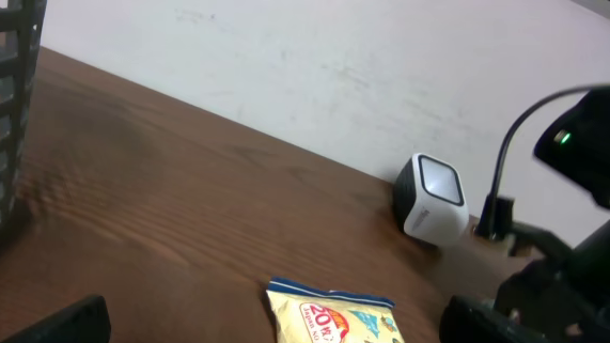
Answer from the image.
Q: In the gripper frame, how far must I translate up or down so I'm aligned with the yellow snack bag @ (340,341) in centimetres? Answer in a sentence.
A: The yellow snack bag is 14.1 centimetres down.
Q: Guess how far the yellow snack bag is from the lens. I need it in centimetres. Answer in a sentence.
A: I'd say 25.9 centimetres.
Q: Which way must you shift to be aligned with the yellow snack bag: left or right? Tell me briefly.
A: Right, that's it.
